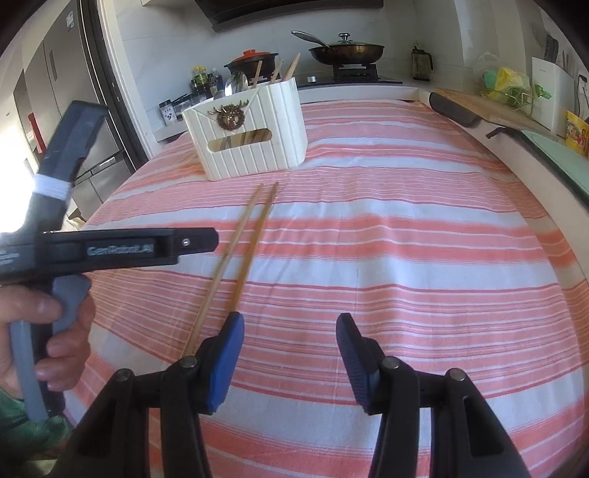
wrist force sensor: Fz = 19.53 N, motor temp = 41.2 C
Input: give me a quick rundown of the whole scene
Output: It's a kitchen with a table covered by a red and white striped cloth, with two thin wooden sticks and a white slatted basket on it. Behind it are a counter with bottles and cookware, and a stove under a dark hood. A hand holding a gripper device is at the left, with two dark gripper fingers at the bottom.
Input: Check whether the point seen at [249, 130] lies at a greater depth than the chopsticks seen at [250, 254]. Answer yes or no.
Output: Yes.
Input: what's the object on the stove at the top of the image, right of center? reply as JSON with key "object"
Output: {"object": "wok with a lid"}
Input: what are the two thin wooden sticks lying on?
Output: a red and white striped cloth
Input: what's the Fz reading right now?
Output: 19.53 N
Input: Please report the distance between the lens and pixel [421, 333].
Output: The camera sees pixel [421, 333] at a depth of 126 mm.
Input: How much distance separates the camera from pixel [270, 357]?
Output: Pixel [270, 357] sits 135 mm from the camera.
Input: Give me the depth of pixel [301, 272].
Output: Pixel [301, 272] appears at a camera distance of 184 mm.
